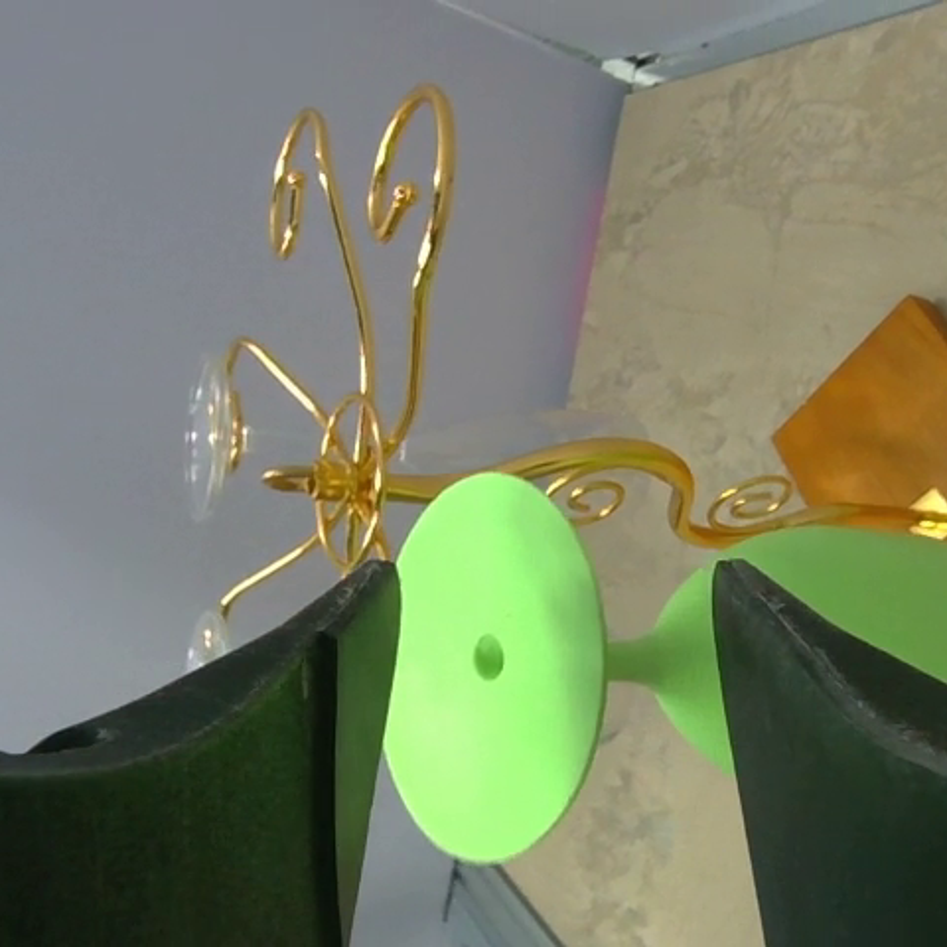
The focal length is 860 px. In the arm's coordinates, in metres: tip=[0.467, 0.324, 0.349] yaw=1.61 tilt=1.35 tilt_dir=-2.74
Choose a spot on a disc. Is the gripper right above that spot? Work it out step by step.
Disc: pixel (498, 681)
Spot straight below the gripper: (574, 576)
Gap right in the picture ~ -0.027 m
Gap up in the picture ~ -0.017 m
Picture right, in the arm's axes = (cos(yaw), sin(yaw)) = (cos(1.61), sin(1.61)) = (-0.039, 0.999)
Picture up, in the arm's axes = (-sin(yaw), cos(yaw)) = (-0.999, -0.039)
Move = gap right * picture right + gap up * picture up = -0.027 * (-0.039, 0.999) + (-0.017) * (-0.999, -0.039) = (0.018, -0.026) m
Goal = tip + move = (0.467, 0.324) + (0.018, -0.026) = (0.485, 0.298) m
Distance to move = sqrt(0.018**2 + (-0.026)**2) = 0.032 m
Lined up (within 0.02 m)? 0.032 >= 0.02, so no
